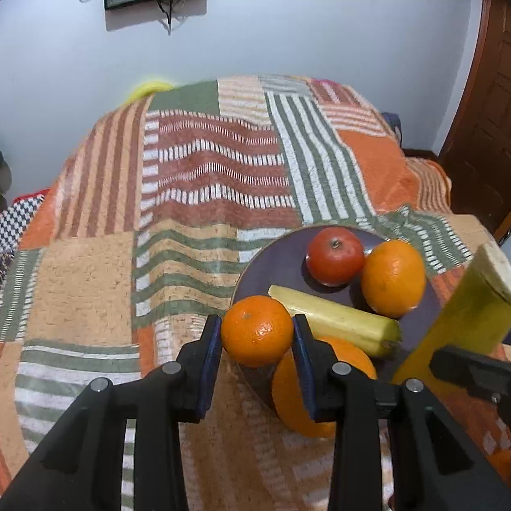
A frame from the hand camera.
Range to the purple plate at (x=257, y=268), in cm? 20.8 centimeters.
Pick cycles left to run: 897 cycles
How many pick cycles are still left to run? There are 897 cycles left to run.
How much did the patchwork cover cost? Can't tell from the photo.
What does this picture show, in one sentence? A black two-fingered gripper is holding an orange fruit above a dark plate of produce on a patchwork cover.
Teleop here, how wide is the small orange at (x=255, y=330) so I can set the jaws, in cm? 3.2 centimeters.
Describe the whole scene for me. A black gripper holds a round orange fruit over a dark plate with more fruit and a pale yellow-green stick-like piece on it. The plate rests on a patchwork cover in orange, green, brown and white. Behind it are a plain light wall and part of a brown door.
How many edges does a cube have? 12 edges
